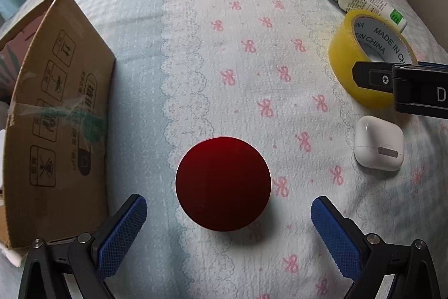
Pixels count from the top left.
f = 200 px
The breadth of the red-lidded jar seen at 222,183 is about 0.05 metres.
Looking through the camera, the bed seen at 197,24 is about 0.17 metres away.
